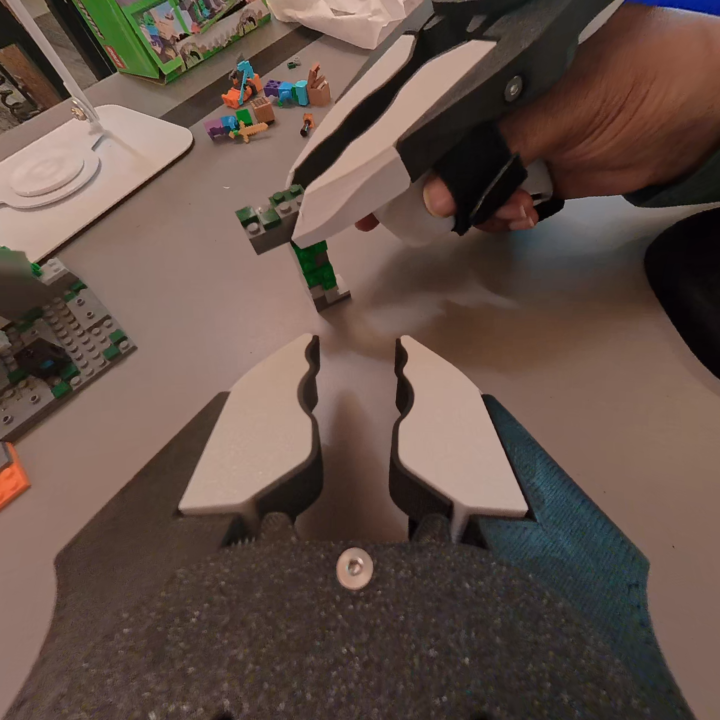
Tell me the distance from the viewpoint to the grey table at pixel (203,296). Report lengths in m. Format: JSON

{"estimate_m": 0.207}

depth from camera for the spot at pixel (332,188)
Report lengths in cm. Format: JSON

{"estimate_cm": 11.7}

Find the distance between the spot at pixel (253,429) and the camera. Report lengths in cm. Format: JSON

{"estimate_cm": 7.9}

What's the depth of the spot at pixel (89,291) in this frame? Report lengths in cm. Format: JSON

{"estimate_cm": 20.8}

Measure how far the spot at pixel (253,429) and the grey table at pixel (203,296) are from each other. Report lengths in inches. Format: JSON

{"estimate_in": 6.4}

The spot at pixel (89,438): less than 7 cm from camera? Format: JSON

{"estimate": false}

